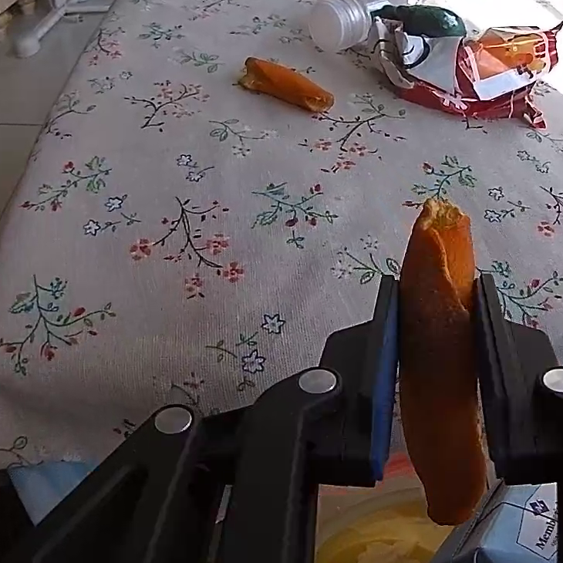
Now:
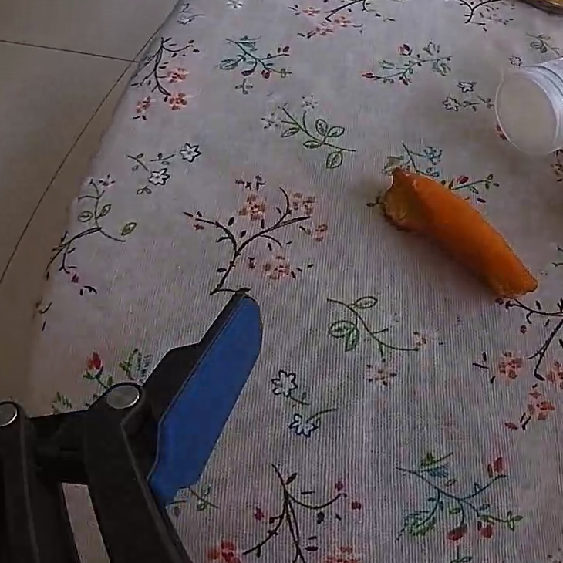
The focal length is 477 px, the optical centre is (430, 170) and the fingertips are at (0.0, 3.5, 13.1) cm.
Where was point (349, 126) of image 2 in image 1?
[221, 54]
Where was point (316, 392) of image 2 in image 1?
[202, 161]
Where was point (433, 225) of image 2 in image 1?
[271, 82]
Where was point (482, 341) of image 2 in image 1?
[304, 134]
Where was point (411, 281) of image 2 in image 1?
[260, 112]
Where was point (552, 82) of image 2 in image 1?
[338, 4]
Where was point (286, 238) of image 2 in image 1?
[185, 102]
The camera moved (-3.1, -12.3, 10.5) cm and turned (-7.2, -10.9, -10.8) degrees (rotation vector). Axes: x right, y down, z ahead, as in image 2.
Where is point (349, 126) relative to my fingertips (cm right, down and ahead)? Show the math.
Same point in image 1: (221, 54)
Lens distortion: too large to triangulate
Estimated depth ~ 21.1 cm
Right of the camera = (x - centre x) * depth / focal length = (349 - 430) * 21.1 / 477 = -3.6 cm
Down from the camera = (y - centre y) * depth / focal length = (126 - 170) * 21.1 / 477 = -1.9 cm
From the fingertips = (right, down, depth) - fingertips = (-3.6, -1.9, 21.1) - (0.0, 3.5, 13.1) = (-3.6, -5.4, 8.0) cm
Between the fingers? no
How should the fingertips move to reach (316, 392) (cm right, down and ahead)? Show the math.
Same point in image 1: (202, 161)
Lens distortion: too large to triangulate
Estimated depth ~ 13.7 cm
Right of the camera ~ -3.6 cm
Down from the camera ~ 7.0 cm
From the fingertips = (right, down, depth) - fingertips = (-3.6, 7.0, 13.7) - (0.0, 3.5, 13.1) = (-3.6, 3.5, 0.6) cm
Between the fingers? no
